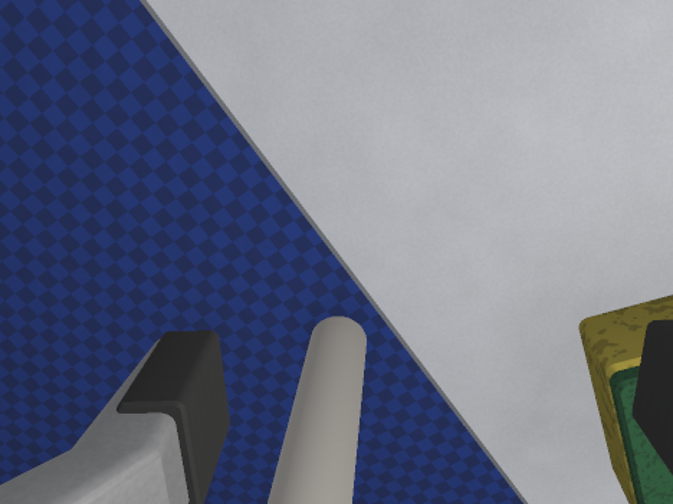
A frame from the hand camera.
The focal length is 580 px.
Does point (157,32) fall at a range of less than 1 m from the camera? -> Yes
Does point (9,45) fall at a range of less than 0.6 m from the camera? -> No
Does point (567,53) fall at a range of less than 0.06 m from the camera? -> No
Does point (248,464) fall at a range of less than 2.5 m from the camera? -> Yes
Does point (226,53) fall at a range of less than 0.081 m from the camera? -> No
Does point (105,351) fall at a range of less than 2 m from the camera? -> Yes
